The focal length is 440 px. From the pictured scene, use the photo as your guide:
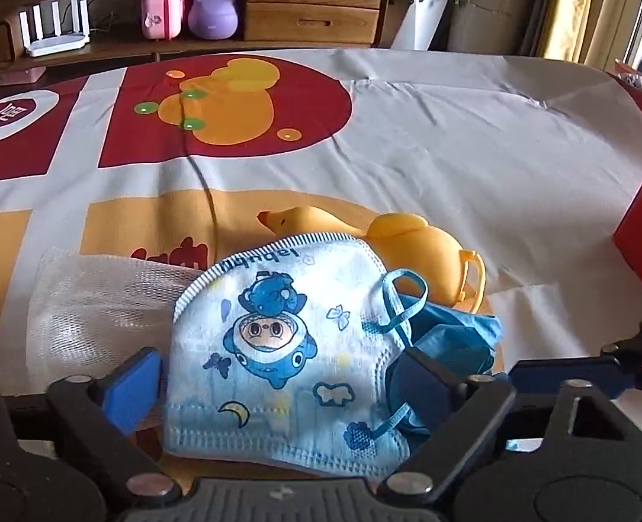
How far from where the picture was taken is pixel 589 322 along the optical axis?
23.0cm

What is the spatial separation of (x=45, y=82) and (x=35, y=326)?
67.22 inches

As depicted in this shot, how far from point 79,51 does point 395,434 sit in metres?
1.648

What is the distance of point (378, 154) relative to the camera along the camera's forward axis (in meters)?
0.325

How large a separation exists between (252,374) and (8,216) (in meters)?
0.200

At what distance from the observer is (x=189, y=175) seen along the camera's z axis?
0.275 meters

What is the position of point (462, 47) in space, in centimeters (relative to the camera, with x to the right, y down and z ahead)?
(62.0, -89.2, 166.1)

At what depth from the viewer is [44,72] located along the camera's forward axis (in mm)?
1400

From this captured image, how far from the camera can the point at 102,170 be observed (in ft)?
0.884

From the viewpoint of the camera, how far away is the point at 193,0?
4.264 feet

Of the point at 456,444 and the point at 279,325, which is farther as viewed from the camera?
the point at 279,325

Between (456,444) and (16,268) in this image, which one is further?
(16,268)

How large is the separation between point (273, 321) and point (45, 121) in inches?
11.63

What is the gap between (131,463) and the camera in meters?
0.061

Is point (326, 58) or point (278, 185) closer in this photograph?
point (278, 185)

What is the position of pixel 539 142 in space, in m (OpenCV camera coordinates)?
(0.224, -0.117, 0.399)

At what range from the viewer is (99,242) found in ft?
0.732

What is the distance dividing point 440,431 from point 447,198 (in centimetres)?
24.0

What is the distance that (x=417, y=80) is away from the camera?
1.487ft

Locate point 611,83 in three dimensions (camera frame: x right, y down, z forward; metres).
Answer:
(0.393, -0.228, 0.462)

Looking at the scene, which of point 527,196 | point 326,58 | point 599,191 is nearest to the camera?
point 527,196

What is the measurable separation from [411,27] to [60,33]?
4.405 feet

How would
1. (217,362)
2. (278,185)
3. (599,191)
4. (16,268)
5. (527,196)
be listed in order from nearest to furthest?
1. (217,362)
2. (16,268)
3. (278,185)
4. (527,196)
5. (599,191)
